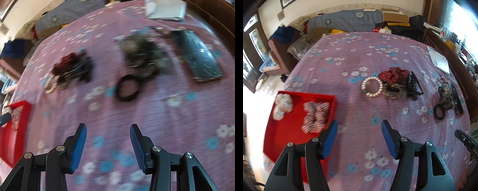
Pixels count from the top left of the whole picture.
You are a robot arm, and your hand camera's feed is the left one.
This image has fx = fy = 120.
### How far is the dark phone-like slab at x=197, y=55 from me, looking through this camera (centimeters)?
18.7 cm

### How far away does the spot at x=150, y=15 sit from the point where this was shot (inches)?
12.2 in

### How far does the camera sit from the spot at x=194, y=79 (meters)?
0.179 m

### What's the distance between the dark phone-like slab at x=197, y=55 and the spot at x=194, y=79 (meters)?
0.059 m

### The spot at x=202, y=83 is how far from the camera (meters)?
0.170 m

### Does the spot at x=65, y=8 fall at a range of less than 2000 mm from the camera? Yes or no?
Yes

